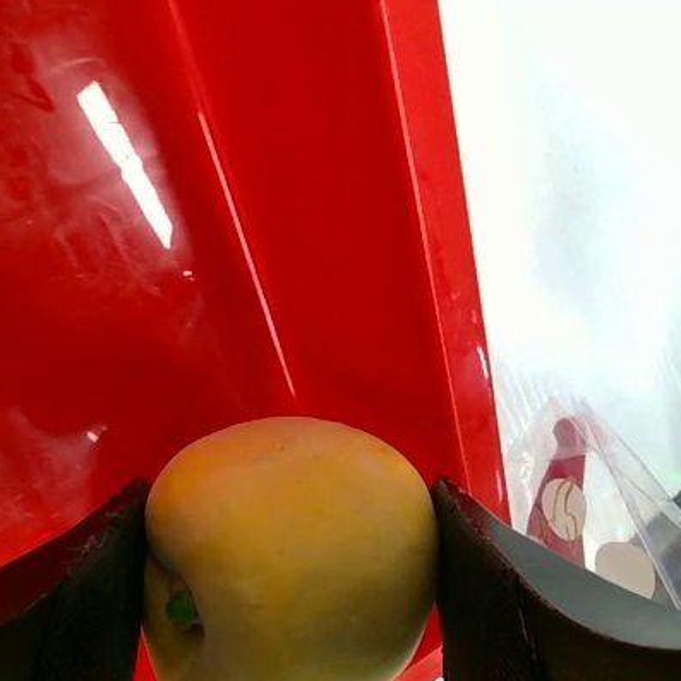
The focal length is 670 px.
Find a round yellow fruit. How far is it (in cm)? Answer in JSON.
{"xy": [292, 524], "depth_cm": 11.4}
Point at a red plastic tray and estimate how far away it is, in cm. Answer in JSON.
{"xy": [67, 235], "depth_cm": 16.7}
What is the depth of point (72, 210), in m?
0.166
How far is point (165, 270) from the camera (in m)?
0.182
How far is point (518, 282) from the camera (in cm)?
24.8
